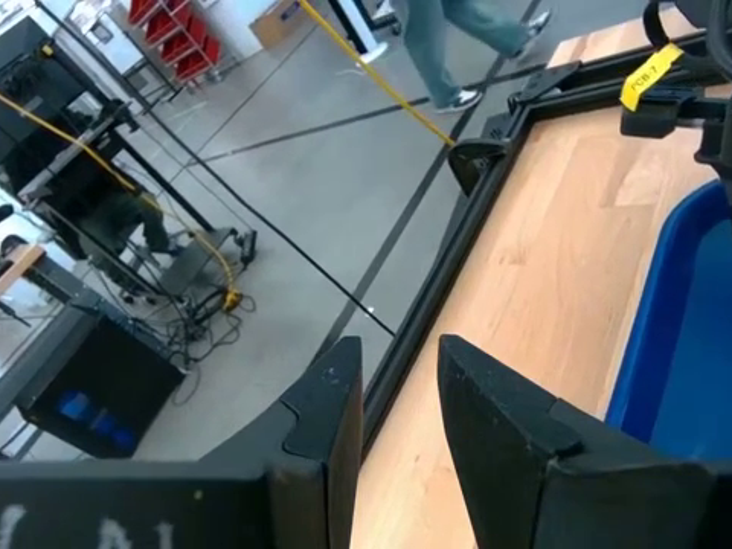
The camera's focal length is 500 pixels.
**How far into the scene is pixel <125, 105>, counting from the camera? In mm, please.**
About 2341 mm from the camera.

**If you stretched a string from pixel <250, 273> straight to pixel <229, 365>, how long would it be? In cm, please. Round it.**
Roughly 64 cm in a straight line.

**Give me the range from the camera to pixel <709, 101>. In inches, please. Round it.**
Approximately 12 in.

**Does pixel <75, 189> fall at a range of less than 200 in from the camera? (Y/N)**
Y

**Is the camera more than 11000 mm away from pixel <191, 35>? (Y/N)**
N

